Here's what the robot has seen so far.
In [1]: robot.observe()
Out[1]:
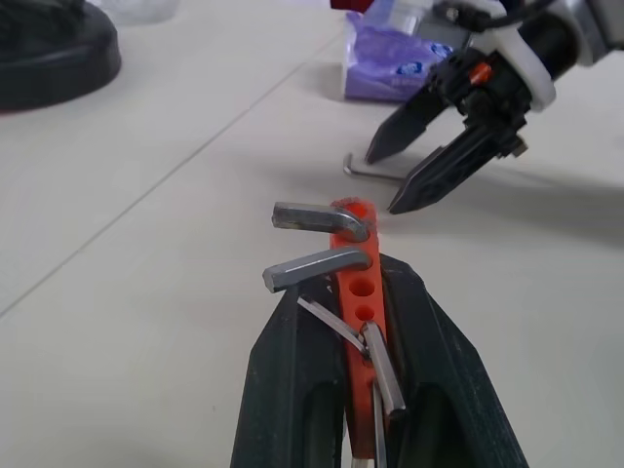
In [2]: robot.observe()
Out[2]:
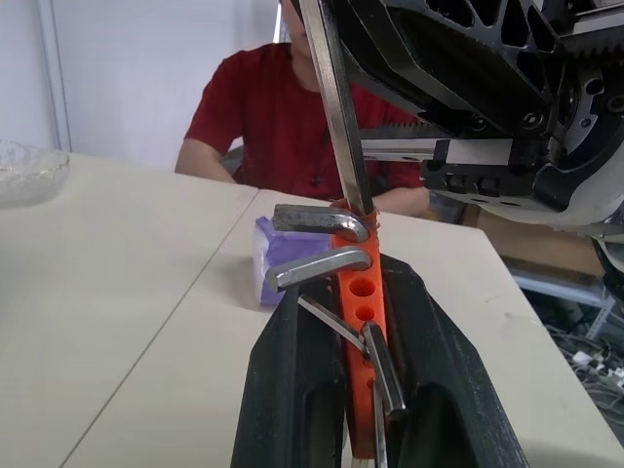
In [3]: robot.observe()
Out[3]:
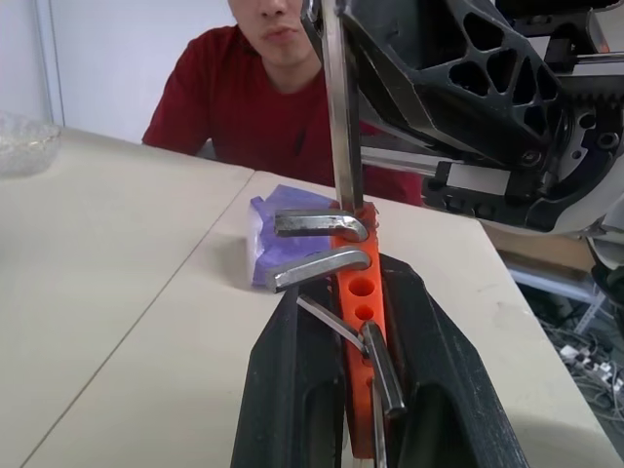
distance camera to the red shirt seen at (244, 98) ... 27.6 inches
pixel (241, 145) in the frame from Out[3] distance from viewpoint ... 28.9 inches
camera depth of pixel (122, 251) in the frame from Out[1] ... 8.7 inches
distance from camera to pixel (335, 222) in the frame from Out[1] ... 2.8 inches
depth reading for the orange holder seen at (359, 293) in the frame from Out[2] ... 2.9 inches
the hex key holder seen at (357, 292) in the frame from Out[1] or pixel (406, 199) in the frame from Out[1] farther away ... pixel (406, 199) in the frame from Out[1]
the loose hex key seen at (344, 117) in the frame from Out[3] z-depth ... 2.7 inches
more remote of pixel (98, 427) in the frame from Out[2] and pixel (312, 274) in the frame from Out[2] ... pixel (98, 427) in the frame from Out[2]
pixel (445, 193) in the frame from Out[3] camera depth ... 4.8 inches
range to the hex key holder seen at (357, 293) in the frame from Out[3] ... 2.9 inches
